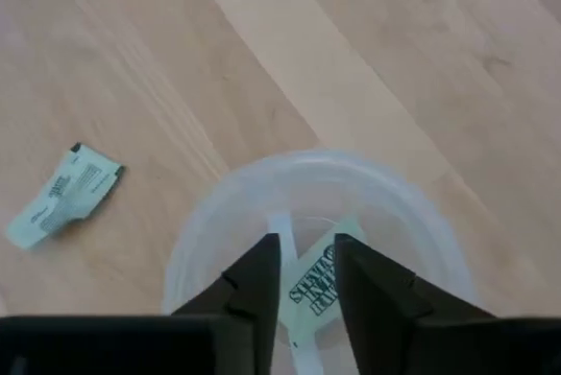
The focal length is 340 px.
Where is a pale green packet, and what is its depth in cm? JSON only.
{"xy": [87, 174], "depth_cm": 18.3}
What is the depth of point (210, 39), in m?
0.193
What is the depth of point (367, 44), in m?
0.183
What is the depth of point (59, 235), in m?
0.182
